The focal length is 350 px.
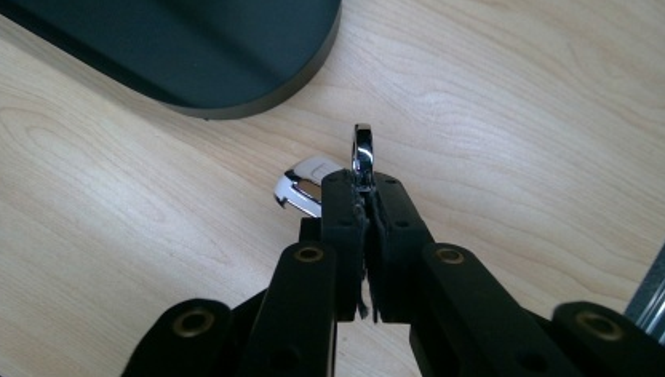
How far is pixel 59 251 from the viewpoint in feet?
0.703

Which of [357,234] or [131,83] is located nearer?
[357,234]

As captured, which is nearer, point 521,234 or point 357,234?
point 357,234

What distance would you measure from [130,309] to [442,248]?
0.701 ft

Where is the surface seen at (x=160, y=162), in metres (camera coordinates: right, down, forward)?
(-0.108, -0.017, 0.217)

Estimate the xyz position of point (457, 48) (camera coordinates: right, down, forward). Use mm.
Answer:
(80, -90, 222)

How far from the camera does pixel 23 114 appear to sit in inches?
8.48

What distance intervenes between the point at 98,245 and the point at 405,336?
0.661ft

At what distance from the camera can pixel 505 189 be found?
221 mm

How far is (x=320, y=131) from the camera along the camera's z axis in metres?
0.219

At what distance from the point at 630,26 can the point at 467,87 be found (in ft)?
0.375

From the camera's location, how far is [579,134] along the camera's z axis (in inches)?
8.77

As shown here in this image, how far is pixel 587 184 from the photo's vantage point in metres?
0.222

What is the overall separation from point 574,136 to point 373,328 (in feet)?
0.584

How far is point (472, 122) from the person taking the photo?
0.221 meters

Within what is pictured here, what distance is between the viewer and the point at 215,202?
8.54 inches

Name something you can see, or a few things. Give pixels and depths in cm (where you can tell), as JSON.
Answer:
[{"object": "tray", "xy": [232, 69], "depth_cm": 21.6}, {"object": "clip", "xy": [360, 154]}]
